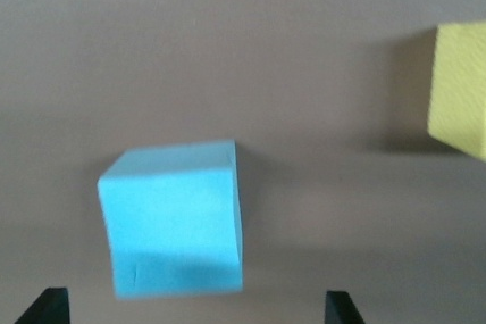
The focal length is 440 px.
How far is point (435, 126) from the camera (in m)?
0.24
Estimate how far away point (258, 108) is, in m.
0.25
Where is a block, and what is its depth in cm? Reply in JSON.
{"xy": [174, 218], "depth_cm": 19.3}
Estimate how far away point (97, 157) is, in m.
0.25
